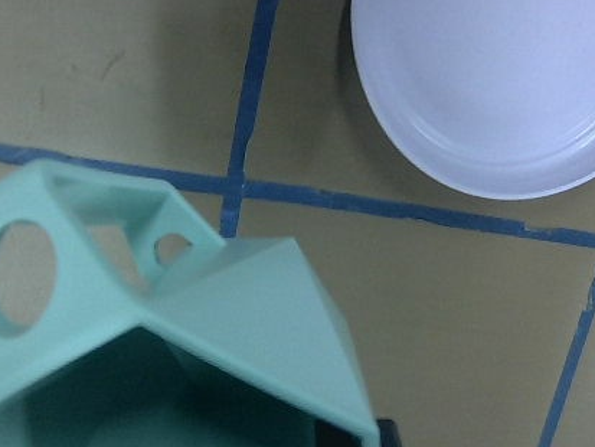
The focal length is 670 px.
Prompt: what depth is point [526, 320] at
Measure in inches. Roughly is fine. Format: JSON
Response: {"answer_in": 17}

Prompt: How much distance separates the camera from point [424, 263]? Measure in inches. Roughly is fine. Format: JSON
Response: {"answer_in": 16}

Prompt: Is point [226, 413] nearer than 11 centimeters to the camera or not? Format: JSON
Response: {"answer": false}

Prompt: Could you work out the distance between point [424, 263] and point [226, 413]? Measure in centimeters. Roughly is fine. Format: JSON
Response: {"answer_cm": 21}

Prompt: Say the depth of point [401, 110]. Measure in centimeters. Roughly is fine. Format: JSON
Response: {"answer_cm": 35}

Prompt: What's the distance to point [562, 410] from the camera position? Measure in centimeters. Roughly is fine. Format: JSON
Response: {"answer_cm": 45}

